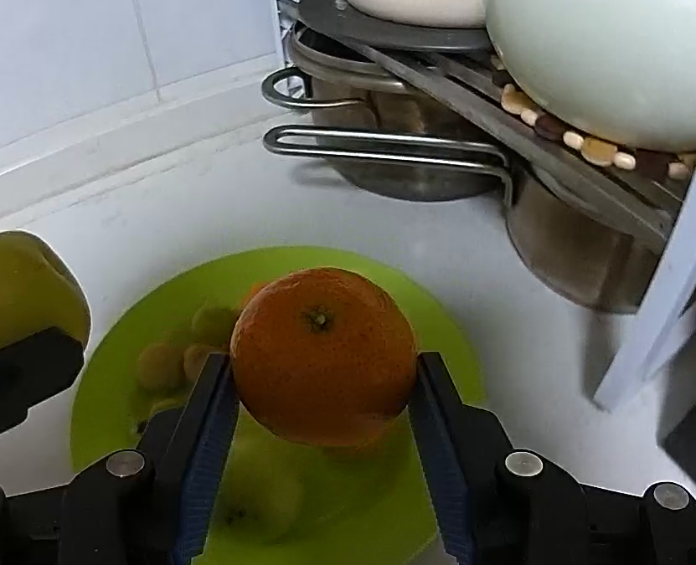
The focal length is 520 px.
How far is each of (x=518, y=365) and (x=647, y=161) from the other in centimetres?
13.9

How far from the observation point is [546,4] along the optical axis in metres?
0.172

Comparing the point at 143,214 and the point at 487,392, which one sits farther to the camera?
the point at 143,214

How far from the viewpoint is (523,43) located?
7.78 inches

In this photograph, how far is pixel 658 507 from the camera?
0.220 feet

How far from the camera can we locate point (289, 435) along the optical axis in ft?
0.357

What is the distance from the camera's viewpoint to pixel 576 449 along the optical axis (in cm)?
24.7

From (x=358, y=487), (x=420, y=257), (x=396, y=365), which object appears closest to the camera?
(x=396, y=365)

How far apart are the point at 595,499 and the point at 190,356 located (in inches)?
9.29

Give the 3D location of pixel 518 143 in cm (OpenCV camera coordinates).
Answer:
(8.1, -6.4, 22.7)

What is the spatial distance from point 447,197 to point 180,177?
23.6 cm

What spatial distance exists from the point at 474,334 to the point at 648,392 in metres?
0.115

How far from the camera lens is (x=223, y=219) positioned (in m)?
0.397

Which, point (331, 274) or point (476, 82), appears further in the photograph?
point (476, 82)

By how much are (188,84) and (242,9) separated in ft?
0.294

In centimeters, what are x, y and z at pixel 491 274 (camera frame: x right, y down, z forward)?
(9.6, -0.4, 34.0)

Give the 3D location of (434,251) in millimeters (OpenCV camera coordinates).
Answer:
(60, -21, 358)

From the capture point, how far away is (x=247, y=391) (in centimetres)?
10.9

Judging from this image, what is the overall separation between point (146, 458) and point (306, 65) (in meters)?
0.320

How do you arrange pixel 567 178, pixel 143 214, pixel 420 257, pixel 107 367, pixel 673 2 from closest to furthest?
pixel 673 2
pixel 567 178
pixel 107 367
pixel 420 257
pixel 143 214

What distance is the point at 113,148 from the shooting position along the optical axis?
0.440 m

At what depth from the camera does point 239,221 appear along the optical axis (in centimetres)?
39.4

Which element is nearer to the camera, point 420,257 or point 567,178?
point 567,178
